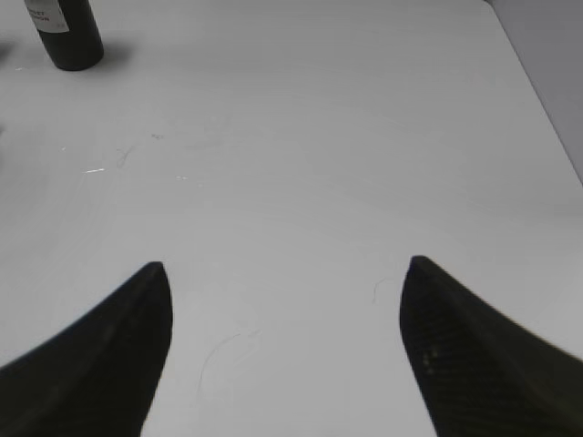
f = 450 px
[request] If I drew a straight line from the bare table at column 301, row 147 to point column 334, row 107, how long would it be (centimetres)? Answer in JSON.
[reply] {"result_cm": 6.7}
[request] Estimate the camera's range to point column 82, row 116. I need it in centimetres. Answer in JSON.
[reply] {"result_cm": 45.5}
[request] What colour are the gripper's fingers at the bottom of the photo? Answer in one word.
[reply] Black
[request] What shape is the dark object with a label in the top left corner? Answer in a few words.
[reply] A cylinder, like a bottle
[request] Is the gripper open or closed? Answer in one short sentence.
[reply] The gripper is open.
